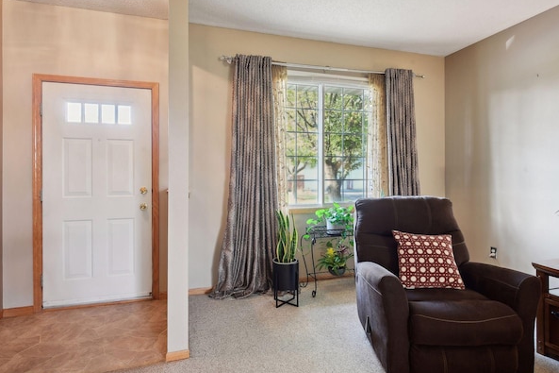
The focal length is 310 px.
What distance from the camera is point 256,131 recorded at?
122 inches

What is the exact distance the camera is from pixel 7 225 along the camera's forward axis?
256cm

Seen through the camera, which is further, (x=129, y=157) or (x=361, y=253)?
(x=129, y=157)

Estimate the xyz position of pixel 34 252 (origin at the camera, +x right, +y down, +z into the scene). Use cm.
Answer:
(-211, 57, 263)

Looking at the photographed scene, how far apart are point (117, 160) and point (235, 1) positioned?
1766 mm

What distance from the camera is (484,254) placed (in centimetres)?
344

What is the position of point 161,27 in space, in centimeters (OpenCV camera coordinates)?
(-112, -151, 295)

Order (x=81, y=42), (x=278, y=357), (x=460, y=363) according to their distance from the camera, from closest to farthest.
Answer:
(x=460, y=363)
(x=278, y=357)
(x=81, y=42)

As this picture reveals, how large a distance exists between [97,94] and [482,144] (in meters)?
3.99

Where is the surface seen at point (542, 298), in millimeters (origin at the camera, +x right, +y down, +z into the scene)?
(1687, 721, 1949)

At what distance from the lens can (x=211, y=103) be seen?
123 inches

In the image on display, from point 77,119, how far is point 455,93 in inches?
163

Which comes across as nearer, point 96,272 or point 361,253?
point 361,253

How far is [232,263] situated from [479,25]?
3420mm

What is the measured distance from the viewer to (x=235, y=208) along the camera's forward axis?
3035mm

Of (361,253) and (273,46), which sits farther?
(273,46)

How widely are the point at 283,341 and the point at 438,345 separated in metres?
1.01

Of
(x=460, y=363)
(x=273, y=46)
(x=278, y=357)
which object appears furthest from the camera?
(x=273, y=46)

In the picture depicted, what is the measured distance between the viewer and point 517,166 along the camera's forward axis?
121 inches

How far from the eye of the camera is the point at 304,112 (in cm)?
349

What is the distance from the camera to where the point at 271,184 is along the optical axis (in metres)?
3.14

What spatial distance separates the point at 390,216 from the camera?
2.33 meters

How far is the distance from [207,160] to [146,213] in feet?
2.56
